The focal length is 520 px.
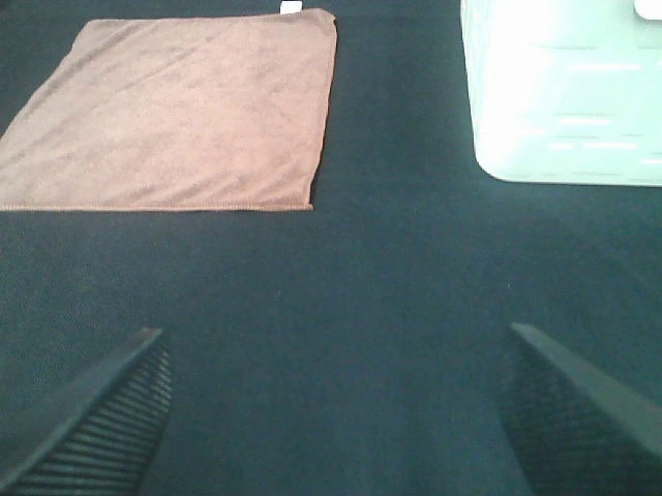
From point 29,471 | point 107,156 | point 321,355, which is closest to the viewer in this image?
point 29,471

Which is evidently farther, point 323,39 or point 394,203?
point 323,39

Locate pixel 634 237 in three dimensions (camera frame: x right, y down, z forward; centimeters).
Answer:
(25.1, 0.6, 43.2)

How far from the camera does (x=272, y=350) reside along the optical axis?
383 mm

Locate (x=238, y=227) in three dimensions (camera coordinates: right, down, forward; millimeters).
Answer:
(-83, -2, 460)

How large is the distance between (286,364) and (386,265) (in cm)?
11.6

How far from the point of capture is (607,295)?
39.8 cm

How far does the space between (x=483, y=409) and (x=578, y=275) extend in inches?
5.53

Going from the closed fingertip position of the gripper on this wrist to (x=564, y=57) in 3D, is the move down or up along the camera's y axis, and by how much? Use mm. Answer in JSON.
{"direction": "up", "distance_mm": 154}

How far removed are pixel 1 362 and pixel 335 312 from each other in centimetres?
25.1

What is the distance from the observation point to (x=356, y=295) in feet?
1.346

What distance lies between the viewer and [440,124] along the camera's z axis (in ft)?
1.758

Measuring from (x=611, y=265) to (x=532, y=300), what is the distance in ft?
0.247

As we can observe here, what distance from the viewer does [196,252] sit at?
44.4 cm

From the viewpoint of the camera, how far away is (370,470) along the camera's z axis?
32.8 centimetres

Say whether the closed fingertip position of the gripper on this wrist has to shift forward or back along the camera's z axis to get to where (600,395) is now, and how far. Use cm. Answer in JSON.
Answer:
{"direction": "back", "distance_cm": 3.5}

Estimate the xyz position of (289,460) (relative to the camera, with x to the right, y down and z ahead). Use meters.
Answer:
(-0.027, 0.148, 0.335)

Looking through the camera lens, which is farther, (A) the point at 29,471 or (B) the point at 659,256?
(B) the point at 659,256

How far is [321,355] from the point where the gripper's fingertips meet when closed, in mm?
266

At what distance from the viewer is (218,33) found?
0.666 meters

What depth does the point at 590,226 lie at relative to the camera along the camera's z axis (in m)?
0.441

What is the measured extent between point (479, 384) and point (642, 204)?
0.232 metres

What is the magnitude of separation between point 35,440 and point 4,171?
1.747 feet

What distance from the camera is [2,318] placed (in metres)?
0.411

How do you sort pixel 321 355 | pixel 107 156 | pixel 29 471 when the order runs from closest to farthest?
pixel 29 471 → pixel 321 355 → pixel 107 156

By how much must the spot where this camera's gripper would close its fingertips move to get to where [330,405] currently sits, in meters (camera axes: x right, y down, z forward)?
(-0.001, 0.089, 0.235)

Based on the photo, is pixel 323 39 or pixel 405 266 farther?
pixel 323 39
